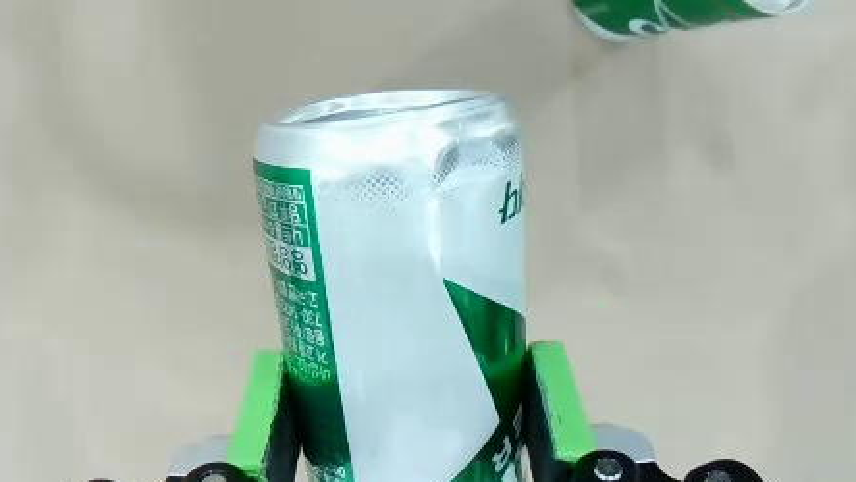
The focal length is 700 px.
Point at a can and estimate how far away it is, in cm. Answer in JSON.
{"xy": [388, 189], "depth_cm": 11.3}
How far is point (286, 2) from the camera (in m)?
0.316
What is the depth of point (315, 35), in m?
0.321
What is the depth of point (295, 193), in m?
0.117
